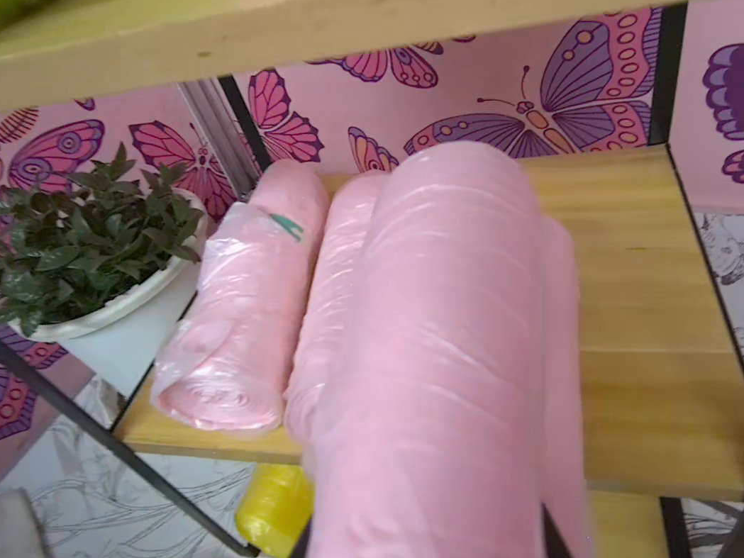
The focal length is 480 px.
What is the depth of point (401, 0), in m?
0.080
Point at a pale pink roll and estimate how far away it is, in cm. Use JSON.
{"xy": [318, 357], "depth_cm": 18.7}
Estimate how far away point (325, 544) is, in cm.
6.6
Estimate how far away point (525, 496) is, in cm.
7.1
